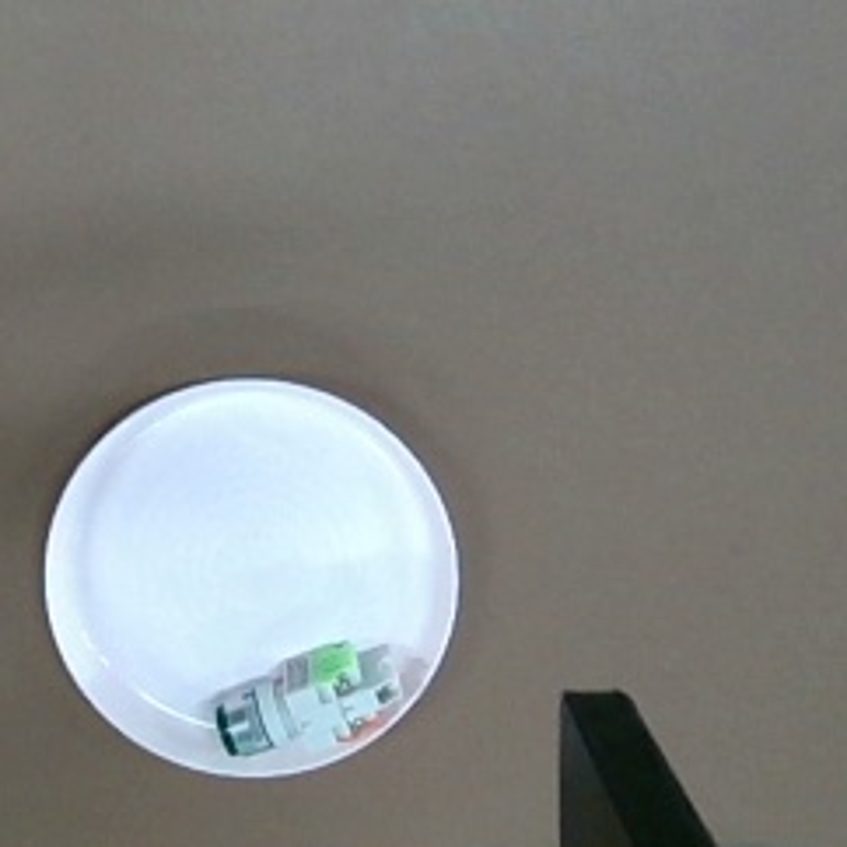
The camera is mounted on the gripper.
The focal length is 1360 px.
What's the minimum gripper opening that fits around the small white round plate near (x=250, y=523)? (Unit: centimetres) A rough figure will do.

18 centimetres

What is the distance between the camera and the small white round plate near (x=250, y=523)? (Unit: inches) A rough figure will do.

24 inches

